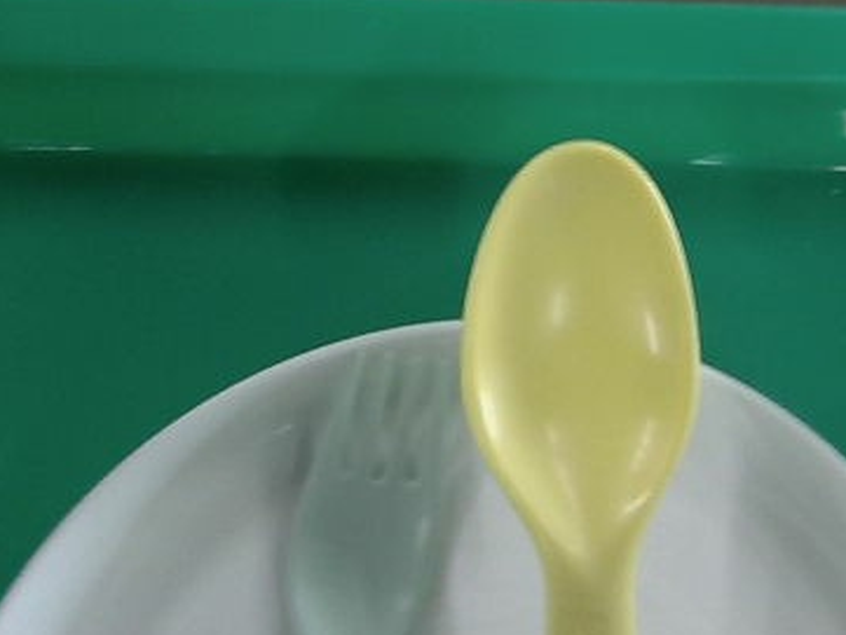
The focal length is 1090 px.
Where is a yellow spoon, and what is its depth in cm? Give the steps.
Location: (580, 319)
Edges: (474, 432), (690, 432)
Apparent span = 690 - 474 = 216 px
Actual span ≈ 3.0 cm
Depth = focal length · actual span / apparent span = 1090 · 3.0 / 216 = 15.1 cm
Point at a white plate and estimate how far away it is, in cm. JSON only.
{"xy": [793, 605], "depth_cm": 19.6}
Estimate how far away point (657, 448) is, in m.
0.150
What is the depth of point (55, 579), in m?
0.181
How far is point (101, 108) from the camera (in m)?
0.197
